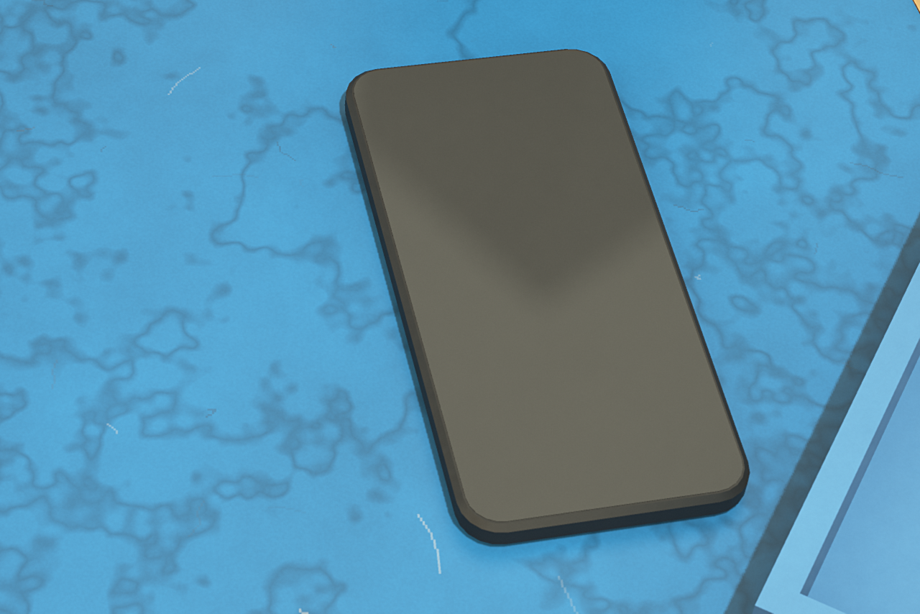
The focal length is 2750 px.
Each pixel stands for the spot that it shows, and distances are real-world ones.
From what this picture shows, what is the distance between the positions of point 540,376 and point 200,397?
8.2 cm

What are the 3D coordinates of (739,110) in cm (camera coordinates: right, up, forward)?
(7.5, 5.3, 74.0)

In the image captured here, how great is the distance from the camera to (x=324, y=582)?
2.083 ft

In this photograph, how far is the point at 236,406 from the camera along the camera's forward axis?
26.13 inches

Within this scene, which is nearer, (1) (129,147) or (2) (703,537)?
(2) (703,537)

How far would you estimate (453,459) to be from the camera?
25.59 inches

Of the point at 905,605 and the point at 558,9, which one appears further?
the point at 558,9

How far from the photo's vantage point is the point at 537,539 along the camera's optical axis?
0.646m

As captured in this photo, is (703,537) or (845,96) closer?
(703,537)

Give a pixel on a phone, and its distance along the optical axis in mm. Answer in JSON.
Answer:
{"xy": [541, 298], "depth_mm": 683}

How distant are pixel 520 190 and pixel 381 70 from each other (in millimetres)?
53

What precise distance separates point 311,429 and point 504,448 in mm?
47

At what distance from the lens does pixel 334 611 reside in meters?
0.630

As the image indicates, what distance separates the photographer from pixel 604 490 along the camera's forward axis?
2.126 feet

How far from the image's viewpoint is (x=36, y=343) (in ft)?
2.199

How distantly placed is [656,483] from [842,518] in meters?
0.044

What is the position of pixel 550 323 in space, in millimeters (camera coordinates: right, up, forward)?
(22, -4, 678)

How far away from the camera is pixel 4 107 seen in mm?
717
